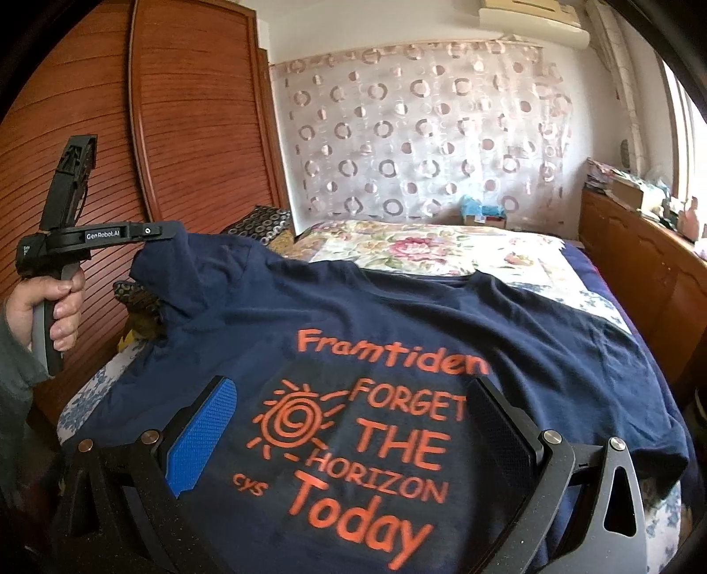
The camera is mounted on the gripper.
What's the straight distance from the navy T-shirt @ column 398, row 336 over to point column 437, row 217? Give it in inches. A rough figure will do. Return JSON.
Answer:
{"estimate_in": 76}
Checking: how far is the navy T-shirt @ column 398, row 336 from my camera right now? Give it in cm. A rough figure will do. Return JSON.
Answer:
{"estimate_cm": 30}
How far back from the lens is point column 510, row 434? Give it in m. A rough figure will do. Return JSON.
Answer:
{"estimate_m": 0.07}
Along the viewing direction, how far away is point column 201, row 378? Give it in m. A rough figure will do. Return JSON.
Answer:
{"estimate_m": 0.27}
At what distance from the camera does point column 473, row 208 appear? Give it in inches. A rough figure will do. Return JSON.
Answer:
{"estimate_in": 68}
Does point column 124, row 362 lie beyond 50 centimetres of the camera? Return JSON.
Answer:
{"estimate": false}
